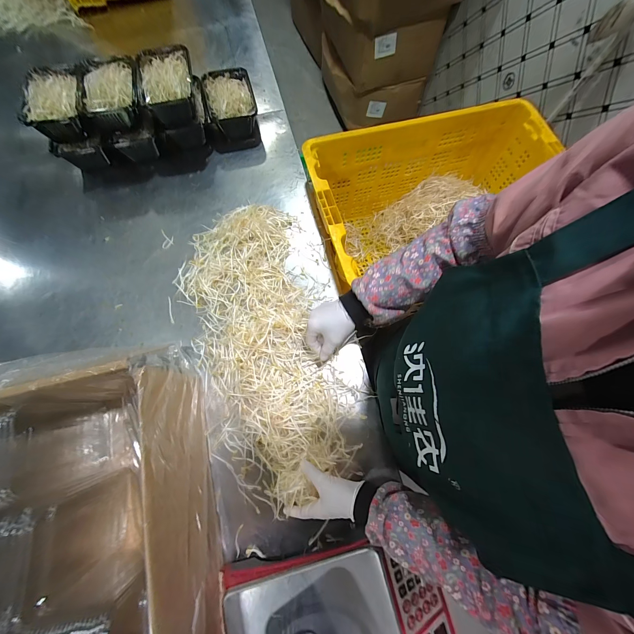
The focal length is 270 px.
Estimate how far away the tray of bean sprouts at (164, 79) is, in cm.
63.7
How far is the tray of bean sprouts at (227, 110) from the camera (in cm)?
71.5
